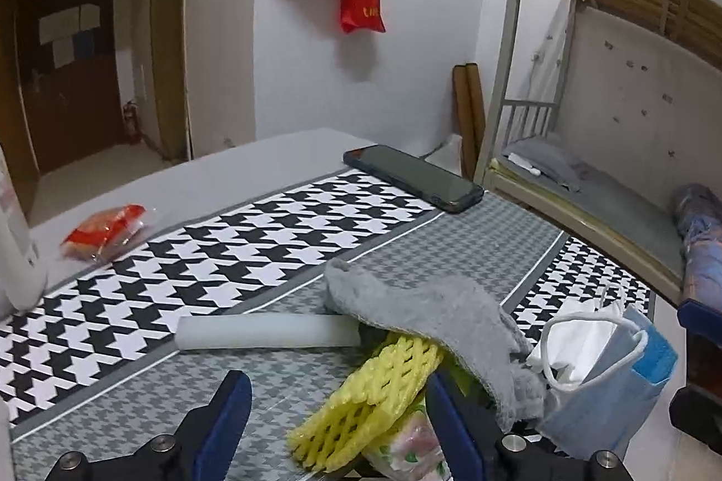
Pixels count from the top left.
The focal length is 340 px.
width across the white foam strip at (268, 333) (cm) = 2.1
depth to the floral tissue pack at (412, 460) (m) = 0.123
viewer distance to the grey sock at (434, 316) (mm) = 142
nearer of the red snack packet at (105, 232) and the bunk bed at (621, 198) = red snack packet
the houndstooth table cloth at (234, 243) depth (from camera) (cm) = 26.6
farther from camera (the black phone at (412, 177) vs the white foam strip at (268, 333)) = black phone
